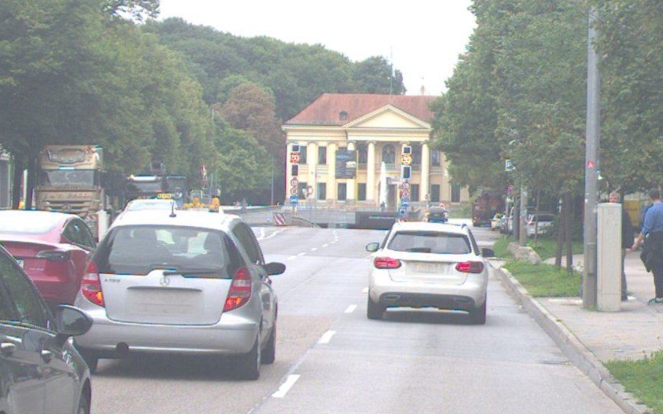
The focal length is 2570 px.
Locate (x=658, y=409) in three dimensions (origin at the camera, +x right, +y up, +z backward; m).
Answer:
(2.74, -1.70, -21.41)

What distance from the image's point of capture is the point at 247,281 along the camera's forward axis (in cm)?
2329

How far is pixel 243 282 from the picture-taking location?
23.3m

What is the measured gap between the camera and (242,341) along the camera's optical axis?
2333 centimetres

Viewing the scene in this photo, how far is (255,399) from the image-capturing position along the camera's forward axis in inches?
831

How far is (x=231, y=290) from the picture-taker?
23.3 metres

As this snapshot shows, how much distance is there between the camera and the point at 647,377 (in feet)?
80.3

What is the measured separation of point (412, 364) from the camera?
2626 cm

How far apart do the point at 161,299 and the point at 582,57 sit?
22.8 meters

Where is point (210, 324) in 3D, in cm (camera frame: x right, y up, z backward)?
(-109, -105, -2324)

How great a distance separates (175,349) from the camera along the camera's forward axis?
23311mm

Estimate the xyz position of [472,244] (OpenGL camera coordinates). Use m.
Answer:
(2.03, -0.54, -37.01)

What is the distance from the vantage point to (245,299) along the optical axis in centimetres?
2334
